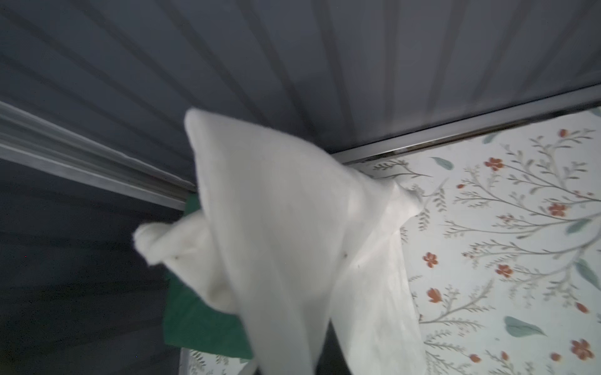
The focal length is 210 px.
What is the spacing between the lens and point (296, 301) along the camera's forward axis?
3.23 inches

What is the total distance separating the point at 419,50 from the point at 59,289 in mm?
516

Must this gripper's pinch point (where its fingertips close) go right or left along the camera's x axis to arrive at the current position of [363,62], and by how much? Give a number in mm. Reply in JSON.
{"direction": "right", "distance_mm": 68}

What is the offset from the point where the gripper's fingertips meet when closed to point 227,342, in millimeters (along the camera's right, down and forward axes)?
(-96, 140, 183)

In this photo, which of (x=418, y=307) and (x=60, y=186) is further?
(x=60, y=186)

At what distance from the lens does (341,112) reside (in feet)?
0.967

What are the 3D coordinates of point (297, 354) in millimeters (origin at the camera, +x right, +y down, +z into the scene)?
(-1, 47, 64)

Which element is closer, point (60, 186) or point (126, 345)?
point (60, 186)

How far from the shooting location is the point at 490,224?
263 mm

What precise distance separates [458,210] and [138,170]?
0.510 metres

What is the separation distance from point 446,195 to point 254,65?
28.8 centimetres

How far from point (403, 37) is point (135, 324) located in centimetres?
53.5

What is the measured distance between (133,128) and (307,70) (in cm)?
25.3

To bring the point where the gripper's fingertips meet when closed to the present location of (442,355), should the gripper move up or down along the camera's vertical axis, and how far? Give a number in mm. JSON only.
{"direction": "down", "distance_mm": 131}

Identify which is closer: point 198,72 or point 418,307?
point 198,72

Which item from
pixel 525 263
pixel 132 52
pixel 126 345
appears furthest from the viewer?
pixel 126 345

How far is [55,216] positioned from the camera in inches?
11.35

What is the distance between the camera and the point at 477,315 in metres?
0.243

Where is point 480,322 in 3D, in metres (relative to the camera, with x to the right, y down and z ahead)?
(0.205, 0.144, 0.241)

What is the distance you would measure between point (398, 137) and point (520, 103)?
0.169 meters

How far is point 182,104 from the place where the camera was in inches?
10.27

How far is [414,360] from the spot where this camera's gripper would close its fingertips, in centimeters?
23.2

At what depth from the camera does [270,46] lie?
20.2cm

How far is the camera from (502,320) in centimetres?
23.5

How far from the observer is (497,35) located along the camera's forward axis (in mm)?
210

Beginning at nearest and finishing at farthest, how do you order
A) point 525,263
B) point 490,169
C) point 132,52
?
point 132,52 < point 525,263 < point 490,169

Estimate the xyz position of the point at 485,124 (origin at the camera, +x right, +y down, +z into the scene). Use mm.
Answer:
(267, -86, 305)
